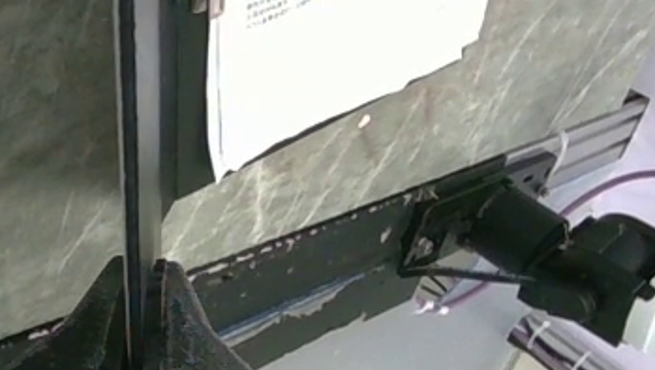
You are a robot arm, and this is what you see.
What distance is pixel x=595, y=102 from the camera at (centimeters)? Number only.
79.1

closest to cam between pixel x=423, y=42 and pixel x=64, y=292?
pixel x=64, y=292

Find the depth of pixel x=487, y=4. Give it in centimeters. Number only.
54.3

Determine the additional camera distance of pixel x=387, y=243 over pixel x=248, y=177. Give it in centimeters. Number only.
17.3

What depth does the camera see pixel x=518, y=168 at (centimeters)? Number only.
72.1

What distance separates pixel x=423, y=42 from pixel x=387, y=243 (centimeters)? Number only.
17.7

